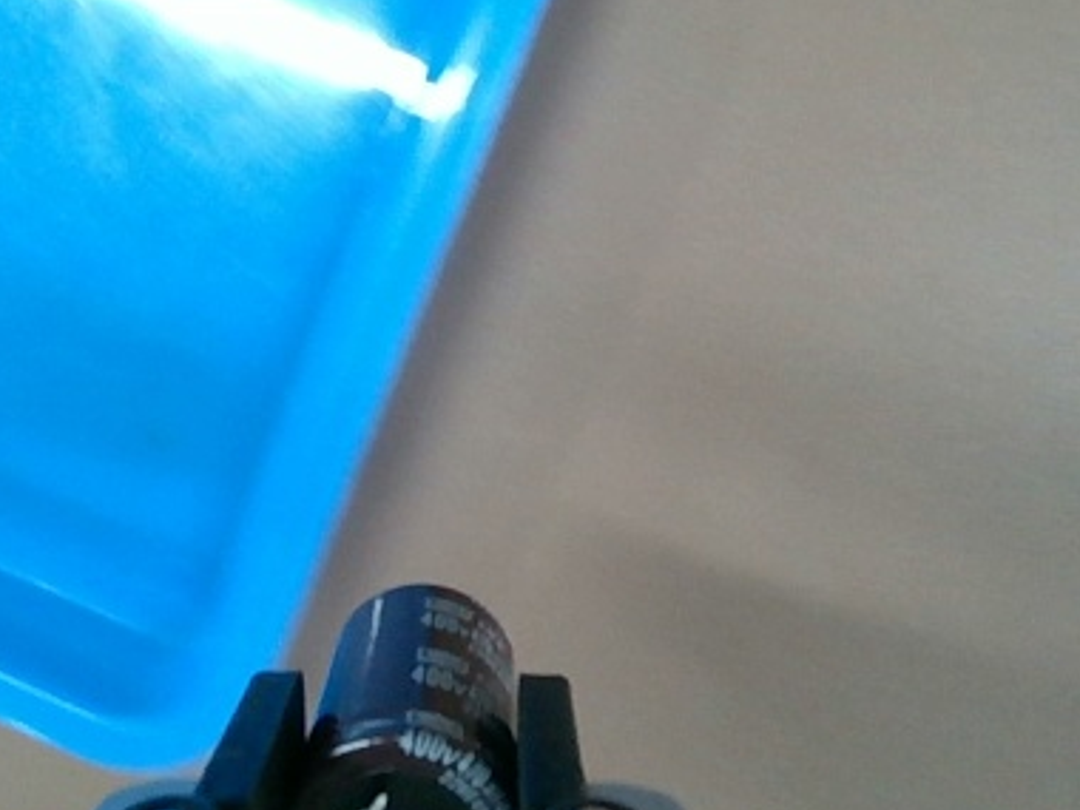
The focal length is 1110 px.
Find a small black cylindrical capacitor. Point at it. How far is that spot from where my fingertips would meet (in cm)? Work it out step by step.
Where the fingertips would meet: pixel (406, 778), depth ≈ 16.4 cm
Small black cylindrical capacitor: pixel (405, 805), depth ≈ 13.5 cm
Ahead = object depth - fingertip depth = 13.5 - 16.4 = -2.9 cm
Right of the fingertips ≈ 0.2 cm
Down from the fingertips ≈ -0.8 cm
Straight-line distance = √(ahead² + right² + down²) = √((-2.9)² + 0.2² + (-0.8)²) = 3.0 cm
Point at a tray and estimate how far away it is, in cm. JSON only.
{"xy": [46, 35], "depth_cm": 28.7}
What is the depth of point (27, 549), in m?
0.310
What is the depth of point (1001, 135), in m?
0.266
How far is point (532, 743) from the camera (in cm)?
13.9
